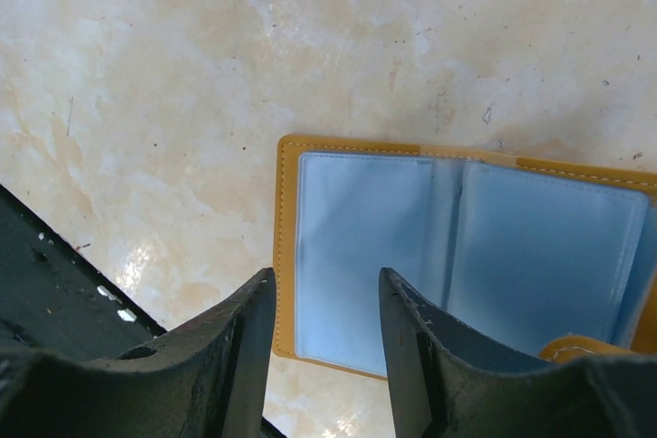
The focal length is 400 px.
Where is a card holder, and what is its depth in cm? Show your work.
Position in the image: (510, 242)
Edges: (296, 261), (651, 277)
Apparent size = √((651 - 296)² + (277 - 261)²) = 355 px
Physical size ≈ 13.5 cm
Depth = focal length · physical size / apparent size = 400 · 13.5 / 355 = 15.2 cm
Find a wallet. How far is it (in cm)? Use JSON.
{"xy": [561, 251], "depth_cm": 14.1}
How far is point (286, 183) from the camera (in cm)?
17.2
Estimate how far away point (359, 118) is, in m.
0.160
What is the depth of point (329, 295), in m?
0.176
